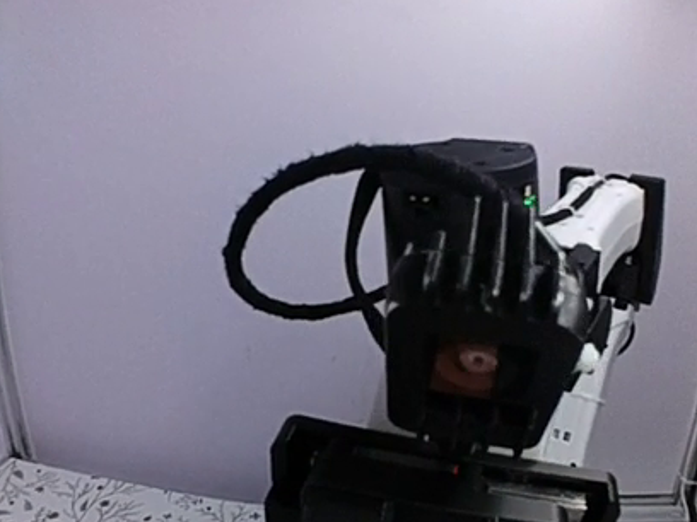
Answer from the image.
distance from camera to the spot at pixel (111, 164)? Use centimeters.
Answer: The camera is 71.7 cm from the spot at pixel (111, 164).
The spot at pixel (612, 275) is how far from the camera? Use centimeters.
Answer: It's roughly 45.5 cm from the lens.
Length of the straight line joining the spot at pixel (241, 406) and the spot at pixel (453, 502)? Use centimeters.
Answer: The distance is about 64.9 cm.
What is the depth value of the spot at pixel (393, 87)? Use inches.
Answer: Depth: 25.2 in.
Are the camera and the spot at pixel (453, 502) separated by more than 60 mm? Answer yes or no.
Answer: yes
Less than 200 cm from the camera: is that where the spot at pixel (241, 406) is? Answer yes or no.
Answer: yes
